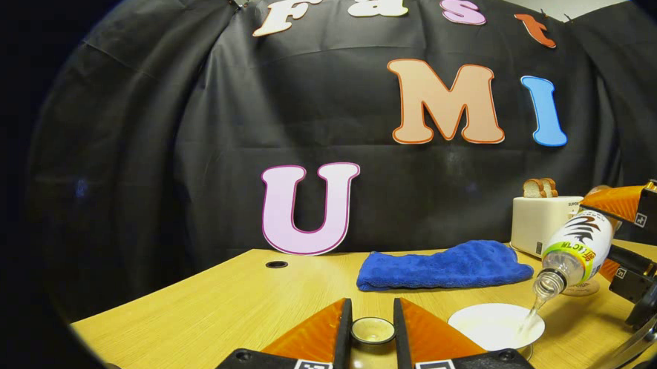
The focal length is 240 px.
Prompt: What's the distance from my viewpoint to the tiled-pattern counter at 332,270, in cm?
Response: No tiled-pattern counter in view, so I can't say.

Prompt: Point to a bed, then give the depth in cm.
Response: I can't spot any bed.

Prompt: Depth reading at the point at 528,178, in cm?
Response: ~65.9 cm

